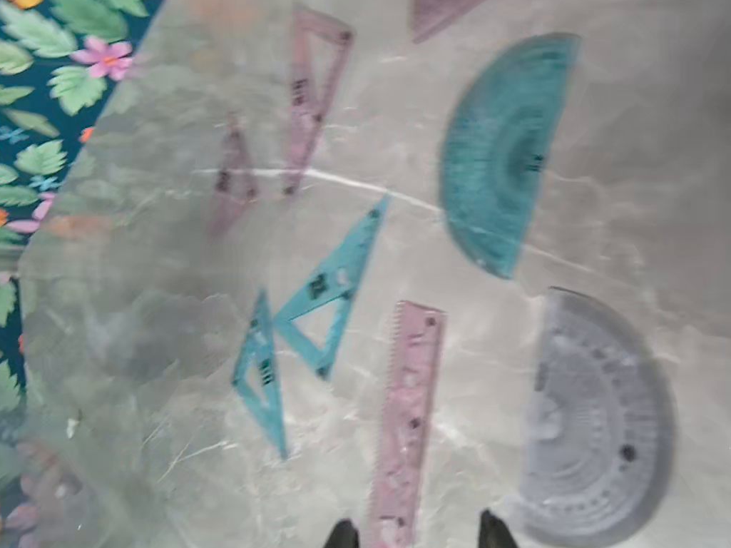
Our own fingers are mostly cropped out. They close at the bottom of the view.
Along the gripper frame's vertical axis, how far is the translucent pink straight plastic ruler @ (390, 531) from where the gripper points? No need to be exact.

down: 0.15 m

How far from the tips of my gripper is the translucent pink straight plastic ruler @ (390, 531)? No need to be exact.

0.18 m

